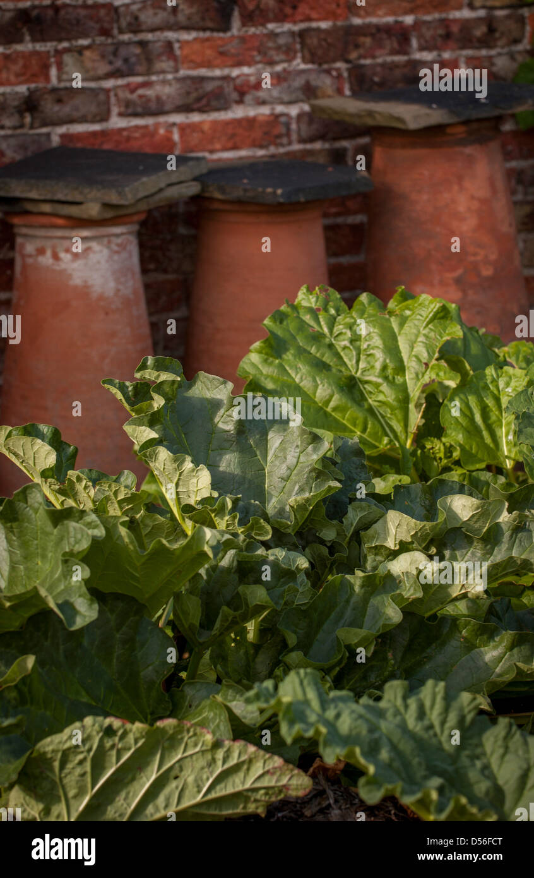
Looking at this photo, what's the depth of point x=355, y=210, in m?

3.02

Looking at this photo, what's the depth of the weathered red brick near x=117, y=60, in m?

2.67

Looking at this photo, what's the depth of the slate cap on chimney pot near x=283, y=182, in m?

2.47

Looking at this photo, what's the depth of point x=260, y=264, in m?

2.53

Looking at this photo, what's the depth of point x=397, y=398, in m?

1.56

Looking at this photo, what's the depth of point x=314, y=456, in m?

1.35

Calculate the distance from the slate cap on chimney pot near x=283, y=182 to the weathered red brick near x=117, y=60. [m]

0.45

